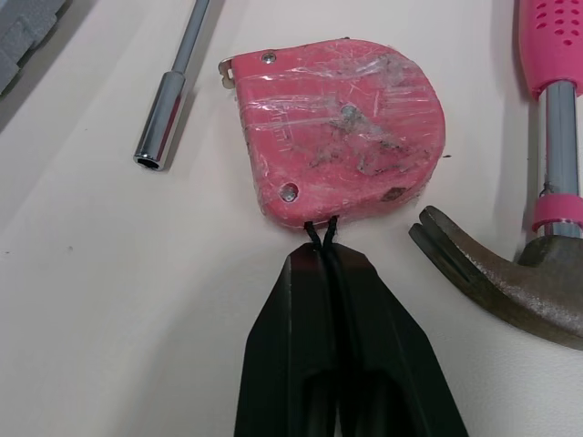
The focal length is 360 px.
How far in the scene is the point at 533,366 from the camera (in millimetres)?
85

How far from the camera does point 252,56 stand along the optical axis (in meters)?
0.105

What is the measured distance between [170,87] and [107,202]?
4.1 cm

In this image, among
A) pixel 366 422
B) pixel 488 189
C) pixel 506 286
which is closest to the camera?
pixel 366 422

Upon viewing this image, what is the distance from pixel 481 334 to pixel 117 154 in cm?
11.6

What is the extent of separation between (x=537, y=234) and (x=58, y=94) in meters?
0.156

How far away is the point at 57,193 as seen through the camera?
0.108 meters

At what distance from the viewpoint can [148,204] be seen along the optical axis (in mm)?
106

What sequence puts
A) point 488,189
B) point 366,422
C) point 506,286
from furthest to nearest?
point 488,189, point 506,286, point 366,422

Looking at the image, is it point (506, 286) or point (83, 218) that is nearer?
point (506, 286)

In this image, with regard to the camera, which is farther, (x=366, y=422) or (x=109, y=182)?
(x=109, y=182)

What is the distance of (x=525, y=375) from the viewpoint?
84 mm

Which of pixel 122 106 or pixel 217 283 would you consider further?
pixel 122 106

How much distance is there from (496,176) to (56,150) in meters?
0.136

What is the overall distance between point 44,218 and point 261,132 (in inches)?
2.78

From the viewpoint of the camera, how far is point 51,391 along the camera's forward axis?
3.42 inches

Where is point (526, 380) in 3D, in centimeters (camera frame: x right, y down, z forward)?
(5.4, 3.8, 8.4)

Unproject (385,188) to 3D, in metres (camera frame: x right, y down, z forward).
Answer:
(0.023, -0.008, 0.091)

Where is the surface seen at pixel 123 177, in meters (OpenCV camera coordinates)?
(-0.054, -0.013, 0.109)

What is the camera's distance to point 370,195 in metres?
0.090

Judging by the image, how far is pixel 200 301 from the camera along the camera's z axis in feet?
0.311

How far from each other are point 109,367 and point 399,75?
0.362 feet

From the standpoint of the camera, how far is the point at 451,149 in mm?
109
